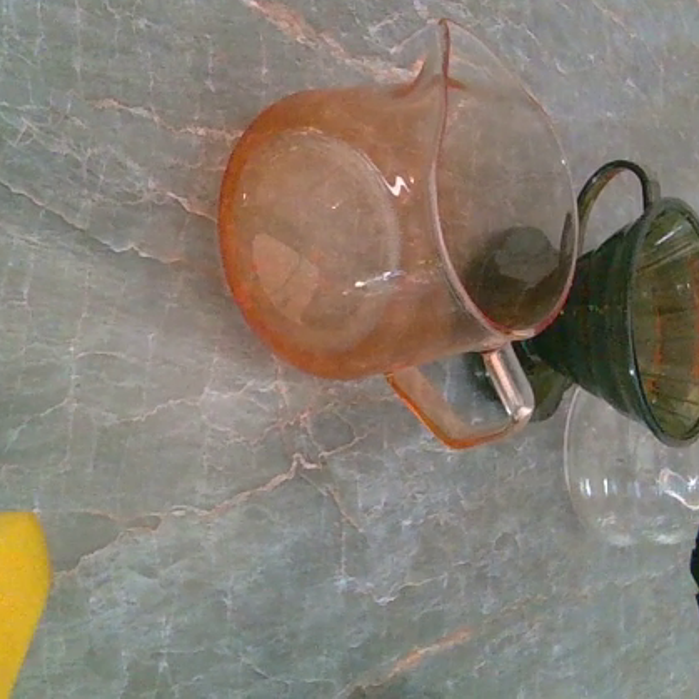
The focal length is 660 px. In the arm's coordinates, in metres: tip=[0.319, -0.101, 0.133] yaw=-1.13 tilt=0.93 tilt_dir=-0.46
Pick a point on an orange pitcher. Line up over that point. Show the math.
Orange pitcher: pixel (336, 182)
Spot straight below the gripper: (48, 452)
Gap right in the image ≈ 0.089 m
Gap up in the image ≈ 0.087 m
Image right, in the arm's axes = (cos(yaw), sin(yaw)) = (cos(-1.13), sin(-1.13)) = (0.427, -0.904)
Image up, in the arm's axes = (-sin(yaw), cos(yaw)) = (0.904, 0.427)
Move = gap right × image right + gap up × image up = 0.089 × (0.427, -0.904) + 0.087 × (0.904, 0.427) = (0.117, -0.043) m
New position = tip + move = (0.319, -0.101) + (0.117, -0.043) = (0.436, -0.144) m
Length of the move = √(0.117² + (-0.043)²) = 0.125 m
Lined up before the move (within 0.02 m)? 0.125 ≥ 0.02, so no
